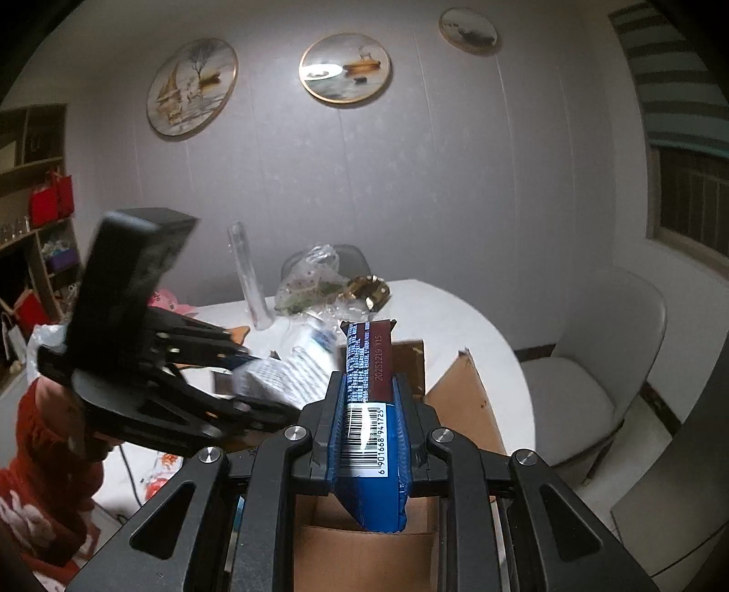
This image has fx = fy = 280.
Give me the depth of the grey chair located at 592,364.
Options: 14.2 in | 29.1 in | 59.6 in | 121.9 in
29.1 in
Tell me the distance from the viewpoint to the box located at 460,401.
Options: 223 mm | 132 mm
223 mm
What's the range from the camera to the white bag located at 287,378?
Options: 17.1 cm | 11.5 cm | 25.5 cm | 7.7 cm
17.1 cm
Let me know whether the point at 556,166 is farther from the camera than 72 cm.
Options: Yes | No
Yes
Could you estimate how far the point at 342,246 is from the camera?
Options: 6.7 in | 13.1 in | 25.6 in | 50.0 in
50.0 in
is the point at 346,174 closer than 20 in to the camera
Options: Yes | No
No
